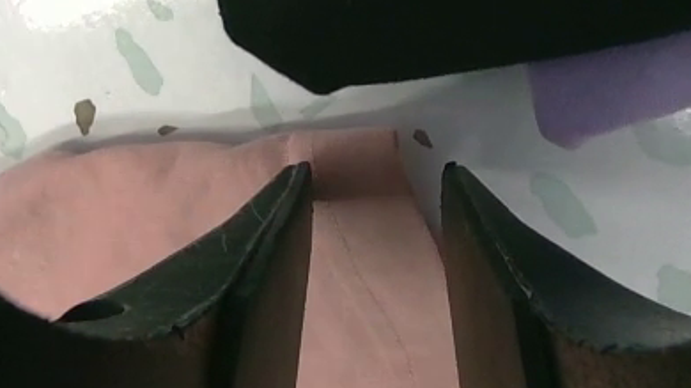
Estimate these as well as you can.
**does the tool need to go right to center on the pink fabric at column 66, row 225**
Nope.

